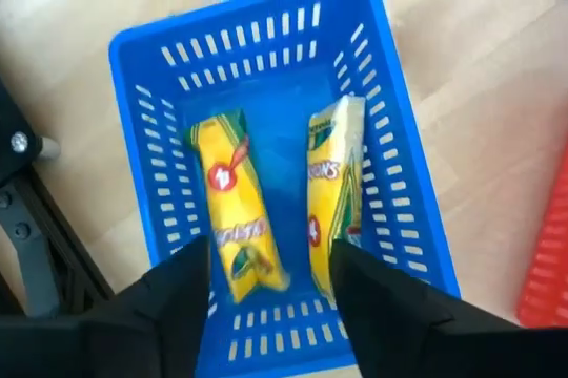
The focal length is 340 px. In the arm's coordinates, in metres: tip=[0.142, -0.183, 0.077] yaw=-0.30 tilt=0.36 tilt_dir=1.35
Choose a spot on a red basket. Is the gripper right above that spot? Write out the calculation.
Red basket: at (543, 309)
Going straight down, the gripper lands at: (262, 235)
Gap right in the picture ≈ 0.130 m
Gap up in the picture ≈ -0.035 m
Picture right, in the arm's axes = (cos(yaw), sin(yaw)) = (cos(-0.30), sin(-0.30)) = (0.955, -0.296)
Picture up, in the arm's axes = (-sin(yaw), cos(yaw)) = (0.296, 0.955)
Move = gap right * picture right + gap up * picture up = 0.130 * (0.955, -0.296) + (-0.035) * (0.296, 0.955) = (0.114, -0.072) m
Target = tip + move = (0.142, -0.183) + (0.114, -0.072) = (0.256, -0.255) m
Length of the move = sqrt(0.114^2 + (-0.072)^2) = 0.135 m
Lined up (within 0.02 m)? 0.135 >= 0.02, so no
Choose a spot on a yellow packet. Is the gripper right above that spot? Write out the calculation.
Yellow packet: at (218, 137)
Going straight down, the gripper lands at: (262, 235)
Gap right in the picture ≈ -0.021 m
Gap up in the picture ≈ 0.046 m
Picture right, in the arm's axes = (cos(yaw), sin(yaw)) = (cos(-0.30), sin(-0.30)) = (0.955, -0.296)
Picture up, in the arm's axes = (-sin(yaw), cos(yaw)) = (0.296, 0.955)
Move = gap right * picture right + gap up * picture up = -0.021 * (0.955, -0.296) + 0.046 * (0.296, 0.955) = (-0.006, 0.050) m
Target = tip + move = (0.142, -0.183) + (-0.006, 0.050) = (0.136, -0.133) m
Length of the move = sqrt((-0.006)^2 + 0.050^2) = 0.050 m
Lined up (within 0.02 m)? 0.050 >= 0.02, so no
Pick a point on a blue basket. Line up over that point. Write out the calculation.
Blue basket: at (267, 58)
Going straight down, the gripper lands at: (262, 235)
Gap right in the picture ≈ 0.003 m
Gap up in the picture ≈ 0.085 m
Picture right, in the arm's axes = (cos(yaw), sin(yaw)) = (cos(-0.30), sin(-0.30)) = (0.955, -0.296)
Picture up, in the arm's axes = (-sin(yaw), cos(yaw)) = (0.296, 0.955)
Move = gap right * picture right + gap up * picture up = 0.003 * (0.955, -0.296) + 0.085 * (0.296, 0.955) = (0.028, 0.080) m
Target = tip + move = (0.142, -0.183) + (0.028, 0.080) = (0.170, -0.103) m
Length of the move = sqrt(0.028^2 + 0.080^2) = 0.085 m
Lined up before the move (within 0.02 m)? 0.085 >= 0.02, so no
